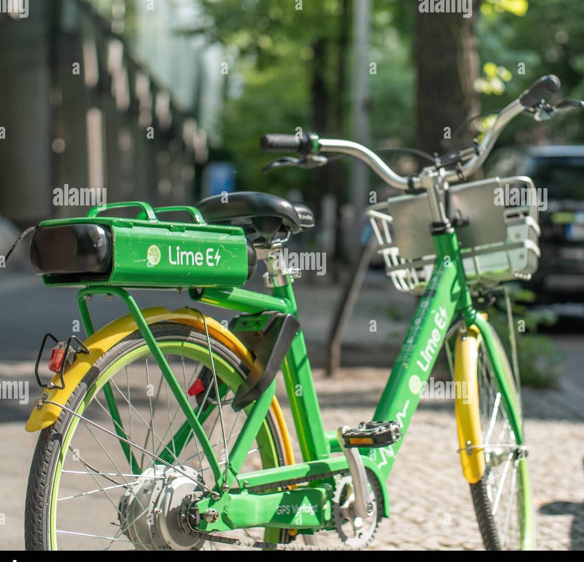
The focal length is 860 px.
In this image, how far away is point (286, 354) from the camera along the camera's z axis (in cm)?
248

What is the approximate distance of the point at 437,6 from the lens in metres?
6.56

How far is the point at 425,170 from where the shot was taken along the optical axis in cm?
294

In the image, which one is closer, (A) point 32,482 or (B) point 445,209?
(A) point 32,482

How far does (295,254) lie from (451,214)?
620 cm

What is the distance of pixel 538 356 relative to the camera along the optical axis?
6680 mm

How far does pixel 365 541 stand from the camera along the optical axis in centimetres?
255

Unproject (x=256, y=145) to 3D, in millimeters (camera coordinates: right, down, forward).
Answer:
(-1248, -4719, 29862)

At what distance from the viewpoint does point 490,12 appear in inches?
354

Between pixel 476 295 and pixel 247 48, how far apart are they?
43.8 feet

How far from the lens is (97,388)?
200cm

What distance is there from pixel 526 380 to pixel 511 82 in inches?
563

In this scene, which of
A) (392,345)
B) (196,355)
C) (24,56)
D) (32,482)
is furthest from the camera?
(24,56)

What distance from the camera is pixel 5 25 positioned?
725 inches

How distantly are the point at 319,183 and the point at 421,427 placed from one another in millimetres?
13402

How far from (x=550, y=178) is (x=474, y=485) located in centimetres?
731

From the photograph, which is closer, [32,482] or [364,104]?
[32,482]

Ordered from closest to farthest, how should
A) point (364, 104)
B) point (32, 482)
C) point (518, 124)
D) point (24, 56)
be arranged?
point (32, 482)
point (364, 104)
point (24, 56)
point (518, 124)

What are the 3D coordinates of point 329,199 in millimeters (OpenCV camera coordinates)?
(778, -1700, 17846)

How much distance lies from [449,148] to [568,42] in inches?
759

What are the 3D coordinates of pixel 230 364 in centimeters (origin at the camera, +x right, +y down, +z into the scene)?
(-17, 23, 236)

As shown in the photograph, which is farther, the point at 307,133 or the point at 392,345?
the point at 392,345
